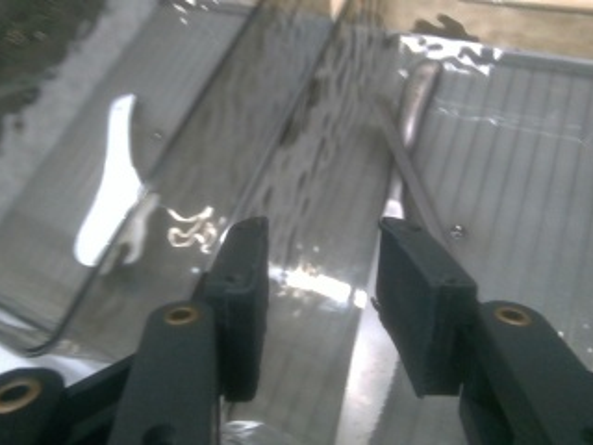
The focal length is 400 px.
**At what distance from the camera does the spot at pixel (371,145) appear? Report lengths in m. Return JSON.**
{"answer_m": 0.236}

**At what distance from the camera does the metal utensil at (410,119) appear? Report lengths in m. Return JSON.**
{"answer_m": 0.238}

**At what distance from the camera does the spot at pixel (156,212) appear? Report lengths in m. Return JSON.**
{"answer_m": 0.165}

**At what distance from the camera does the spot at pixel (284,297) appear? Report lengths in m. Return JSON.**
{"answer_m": 0.206}

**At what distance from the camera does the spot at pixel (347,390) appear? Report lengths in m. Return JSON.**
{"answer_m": 0.182}

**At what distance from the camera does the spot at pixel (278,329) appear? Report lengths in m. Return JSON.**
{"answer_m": 0.200}

